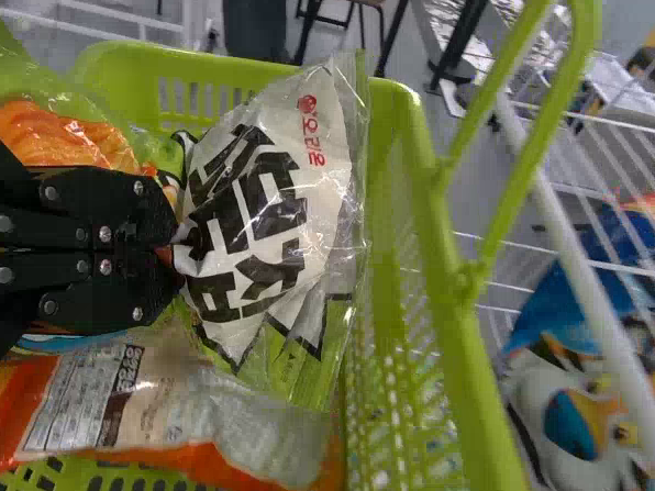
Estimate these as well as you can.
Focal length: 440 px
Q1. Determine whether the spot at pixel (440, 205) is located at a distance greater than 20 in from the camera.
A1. No

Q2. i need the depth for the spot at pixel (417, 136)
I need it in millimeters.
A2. Along the camera's viewing axis, the spot at pixel (417, 136) is 288 mm out.

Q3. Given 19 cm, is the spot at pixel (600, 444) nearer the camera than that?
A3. No

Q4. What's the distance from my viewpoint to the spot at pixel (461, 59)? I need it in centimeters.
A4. The depth of the spot at pixel (461, 59) is 267.9 cm.

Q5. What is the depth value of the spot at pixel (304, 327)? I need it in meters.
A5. Along the camera's viewing axis, the spot at pixel (304, 327) is 0.182 m out.

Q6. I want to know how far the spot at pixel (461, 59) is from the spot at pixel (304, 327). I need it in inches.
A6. The spot at pixel (304, 327) lies at a distance from the spot at pixel (461, 59) of about 113.7 in.

